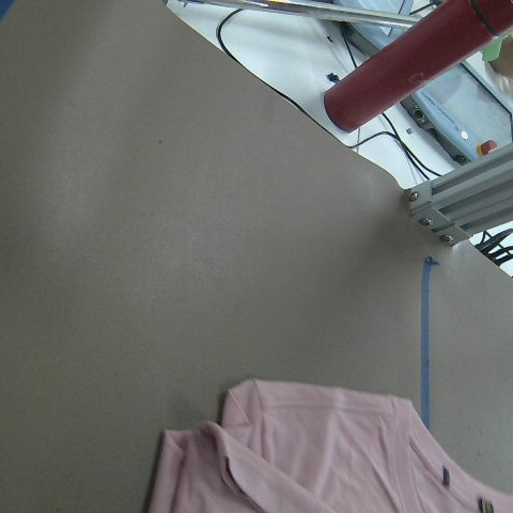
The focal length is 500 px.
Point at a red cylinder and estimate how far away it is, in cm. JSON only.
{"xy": [462, 26], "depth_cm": 50.5}
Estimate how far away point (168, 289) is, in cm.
29.5
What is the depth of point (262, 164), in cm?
37.8
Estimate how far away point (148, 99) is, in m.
0.335
